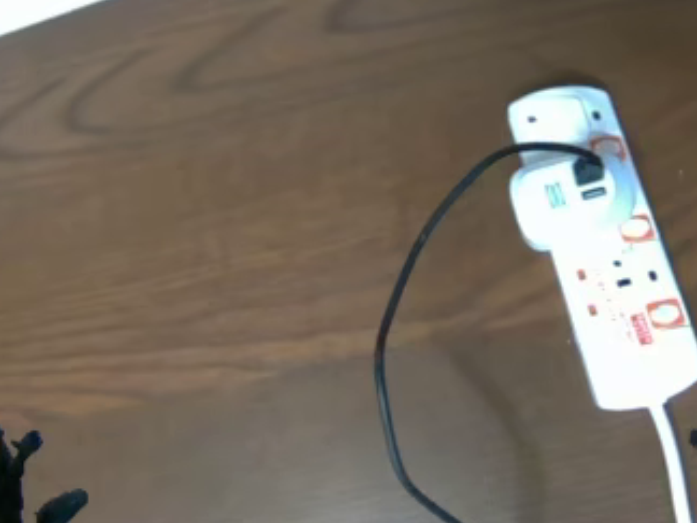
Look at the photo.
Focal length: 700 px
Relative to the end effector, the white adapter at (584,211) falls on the right.
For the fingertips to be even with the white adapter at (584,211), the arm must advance 302 mm.
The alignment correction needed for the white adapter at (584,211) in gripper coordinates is 141 mm to the right and 101 mm down.
